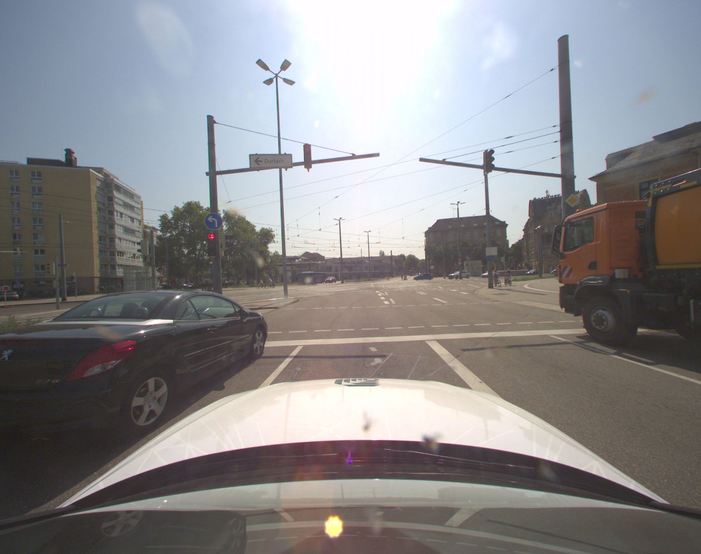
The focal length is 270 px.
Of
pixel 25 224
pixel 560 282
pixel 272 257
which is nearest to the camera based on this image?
pixel 560 282

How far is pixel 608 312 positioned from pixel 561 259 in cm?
178

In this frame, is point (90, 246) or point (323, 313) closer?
point (323, 313)

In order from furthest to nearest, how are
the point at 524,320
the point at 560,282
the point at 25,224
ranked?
the point at 25,224 → the point at 524,320 → the point at 560,282

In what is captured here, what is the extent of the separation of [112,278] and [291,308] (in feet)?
204

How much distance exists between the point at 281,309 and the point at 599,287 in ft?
38.6

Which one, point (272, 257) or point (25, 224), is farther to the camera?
point (272, 257)

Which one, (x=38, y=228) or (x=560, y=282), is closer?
(x=560, y=282)

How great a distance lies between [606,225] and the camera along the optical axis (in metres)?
5.69

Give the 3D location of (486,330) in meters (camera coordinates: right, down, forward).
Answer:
(3.75, 1.44, 7.42)

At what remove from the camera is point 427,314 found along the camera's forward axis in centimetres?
1067

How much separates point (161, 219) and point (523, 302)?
71655mm

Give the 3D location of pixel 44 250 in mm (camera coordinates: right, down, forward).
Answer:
(-53701, -4608, 48101)

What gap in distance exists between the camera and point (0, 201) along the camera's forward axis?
46.5m

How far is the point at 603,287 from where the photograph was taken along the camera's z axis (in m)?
6.24

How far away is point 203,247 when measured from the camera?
2591 inches

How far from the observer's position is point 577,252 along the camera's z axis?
21.1 feet

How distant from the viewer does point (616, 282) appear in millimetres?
5440

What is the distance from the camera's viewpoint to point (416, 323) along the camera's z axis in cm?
874

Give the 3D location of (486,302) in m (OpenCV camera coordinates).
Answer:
(7.55, 1.38, 14.97)

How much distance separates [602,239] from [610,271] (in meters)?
0.70

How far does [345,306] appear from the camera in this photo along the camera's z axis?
47.5 feet

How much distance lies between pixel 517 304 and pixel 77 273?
67.8 m
